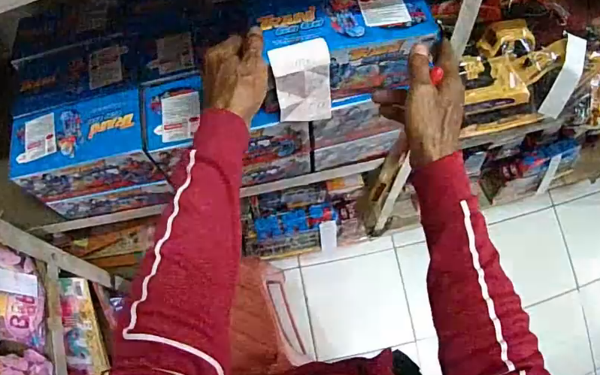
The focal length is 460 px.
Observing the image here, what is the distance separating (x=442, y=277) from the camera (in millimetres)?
396

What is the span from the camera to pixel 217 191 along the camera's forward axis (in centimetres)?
39.9

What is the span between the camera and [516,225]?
1.371 m

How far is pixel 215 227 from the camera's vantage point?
39.4 centimetres

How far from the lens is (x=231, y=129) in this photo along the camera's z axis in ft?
1.345

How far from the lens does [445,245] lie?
0.392 metres

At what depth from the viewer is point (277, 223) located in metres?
1.134

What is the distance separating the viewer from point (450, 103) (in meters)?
0.402

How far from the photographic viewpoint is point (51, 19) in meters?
0.653

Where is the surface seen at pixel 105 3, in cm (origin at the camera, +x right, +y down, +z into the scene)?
(-31.4, -29.7, 66.1)
